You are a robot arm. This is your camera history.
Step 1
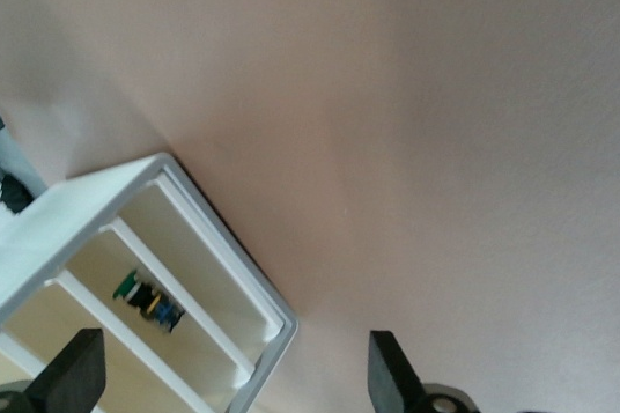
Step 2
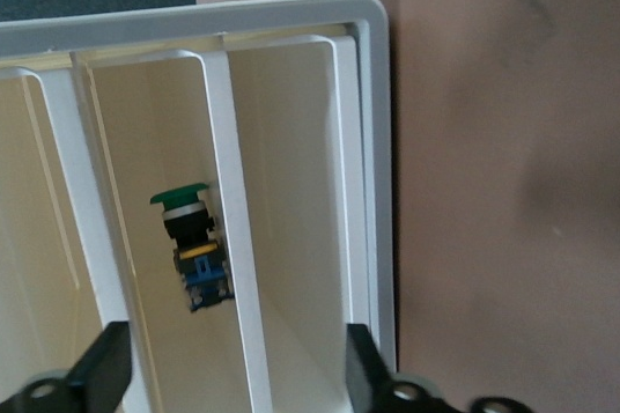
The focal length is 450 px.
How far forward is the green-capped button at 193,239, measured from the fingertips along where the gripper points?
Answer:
12.2 centimetres
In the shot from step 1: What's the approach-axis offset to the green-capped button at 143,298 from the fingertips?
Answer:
33.5 centimetres
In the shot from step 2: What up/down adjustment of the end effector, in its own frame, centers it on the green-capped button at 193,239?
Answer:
1.7 centimetres up
